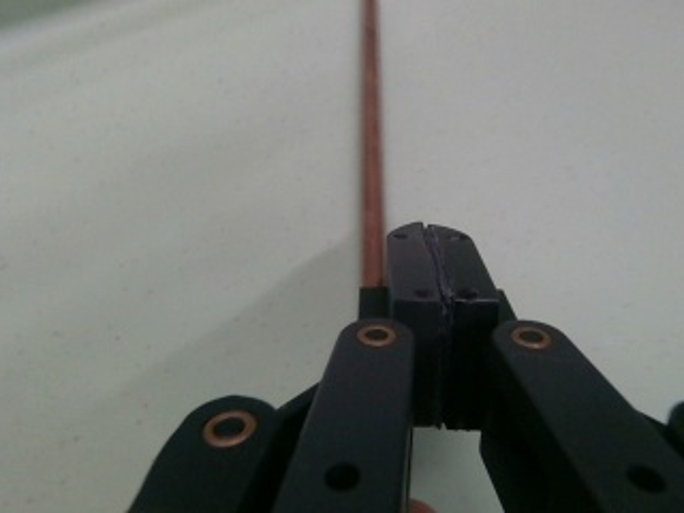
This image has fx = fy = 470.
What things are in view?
A black gripper and a thin reddish-brown stick with a black end are in view on a pale surface.
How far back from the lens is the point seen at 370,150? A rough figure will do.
135 mm
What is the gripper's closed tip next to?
The black end of a thin reddish-brown stick
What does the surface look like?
A plain, pale whitish surface
